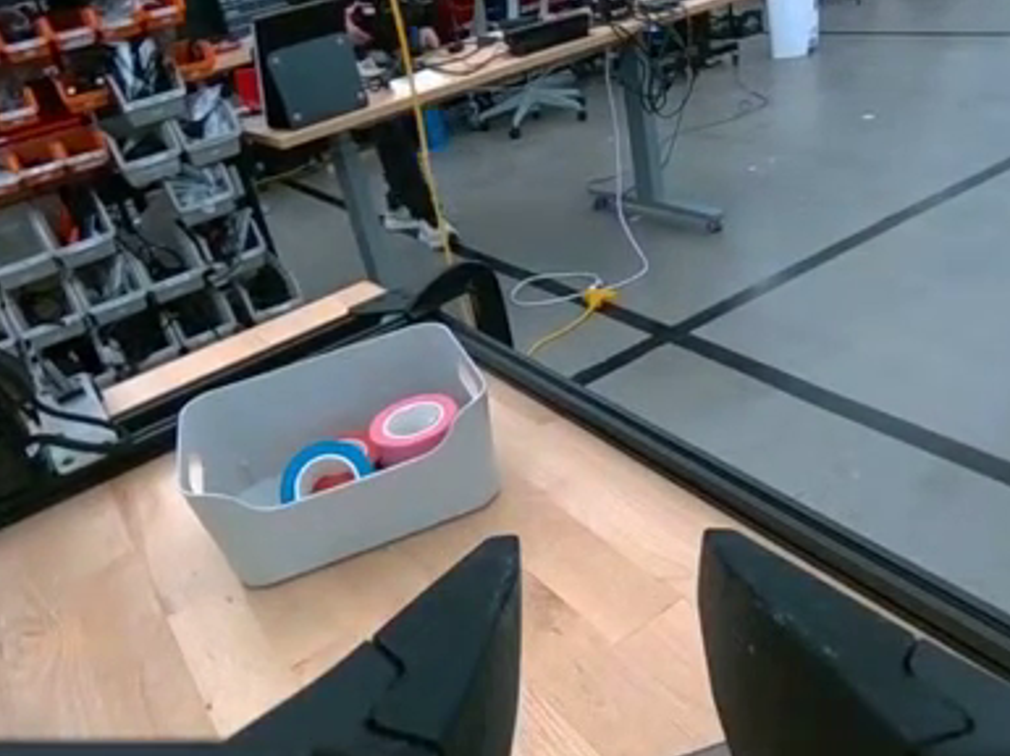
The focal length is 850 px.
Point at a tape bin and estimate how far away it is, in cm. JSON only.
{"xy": [255, 418], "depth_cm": 60.8}
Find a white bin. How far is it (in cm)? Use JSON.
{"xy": [788, 11], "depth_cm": 486.1}
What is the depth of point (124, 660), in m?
0.503
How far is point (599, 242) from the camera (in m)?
3.257
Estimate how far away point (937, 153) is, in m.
3.350
